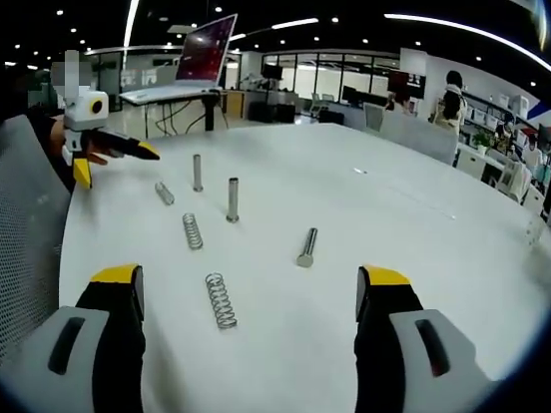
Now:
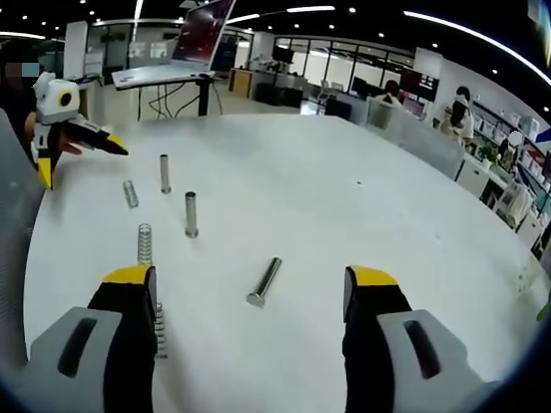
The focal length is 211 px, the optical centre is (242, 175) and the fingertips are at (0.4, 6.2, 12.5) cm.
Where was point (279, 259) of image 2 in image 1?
[316, 229]
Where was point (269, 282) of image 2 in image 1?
[311, 247]
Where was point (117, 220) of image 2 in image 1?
[155, 217]
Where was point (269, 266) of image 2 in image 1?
[308, 234]
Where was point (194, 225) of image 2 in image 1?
[235, 211]
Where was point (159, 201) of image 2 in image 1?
[193, 197]
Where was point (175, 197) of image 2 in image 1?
[208, 193]
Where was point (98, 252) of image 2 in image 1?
[143, 244]
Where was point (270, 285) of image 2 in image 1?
[312, 250]
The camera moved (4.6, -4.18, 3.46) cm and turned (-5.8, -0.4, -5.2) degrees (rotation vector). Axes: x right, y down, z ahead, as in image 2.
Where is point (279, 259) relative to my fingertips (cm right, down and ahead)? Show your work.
Match in image 1: (316, 229)
Lens distortion: small
Without the rotation = (316, 229) rotated by (5.8, 0.4, 5.2) degrees = (312, 213)
Parallax in y = 213 - 259 = -46 px
Pixels from centre = 213 - 175 = 38 px
Depth = (focal length × move down - pixels from centre × move ahead) / parallax = (211 × (-4.18) - 38 × 3.46) / (-46) = (-881.98 - 131.48) / (-46) = -1013.46 / (-46) = 22.0 cm
Right of the camera ≈ 4.1 cm
Down from the camera ≈ 9.4 cm
From the fingertips = (right, down, depth) - fingertips = (4.1, 9.4, 22.0) - (0.4, 6.2, 12.5) = (3.7, 3.2, 9.5) cm
Between the fingers? no
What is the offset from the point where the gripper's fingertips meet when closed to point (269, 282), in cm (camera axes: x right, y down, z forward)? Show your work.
Match in image 1: (311, 247)
Lens distortion: too large to triangulate
Depth ≈ 19.1 cm
Right of the camera ≈ 2.6 cm
Down from the camera ≈ 10.7 cm
From the fingertips = (right, down, depth) - fingertips = (2.6, 10.7, 19.1) - (0.4, 6.2, 12.5) = (2.2, 4.5, 6.6) cm
Between the fingers? no
